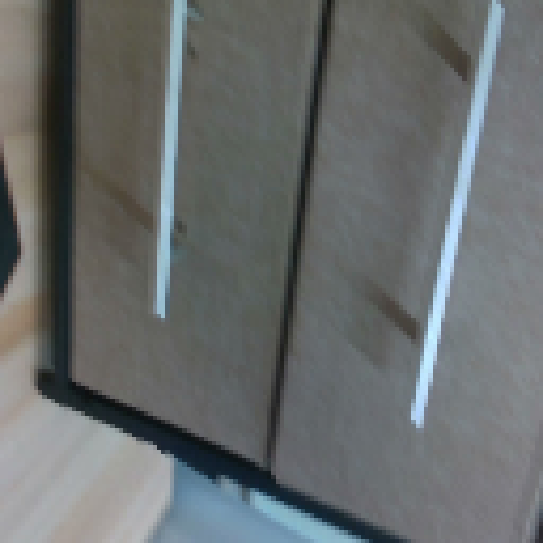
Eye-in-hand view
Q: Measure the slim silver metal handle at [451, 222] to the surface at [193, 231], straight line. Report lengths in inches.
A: 8.2
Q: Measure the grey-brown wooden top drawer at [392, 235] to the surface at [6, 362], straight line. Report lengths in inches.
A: 13.6
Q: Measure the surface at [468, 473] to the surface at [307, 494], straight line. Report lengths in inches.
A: 5.4
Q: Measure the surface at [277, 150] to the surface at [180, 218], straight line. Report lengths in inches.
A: 3.9
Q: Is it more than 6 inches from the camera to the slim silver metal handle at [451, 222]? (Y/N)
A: Y
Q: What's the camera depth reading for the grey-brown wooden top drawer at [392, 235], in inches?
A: 15.7
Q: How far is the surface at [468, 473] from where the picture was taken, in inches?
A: 16.4
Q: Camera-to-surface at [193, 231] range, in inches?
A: 17.7
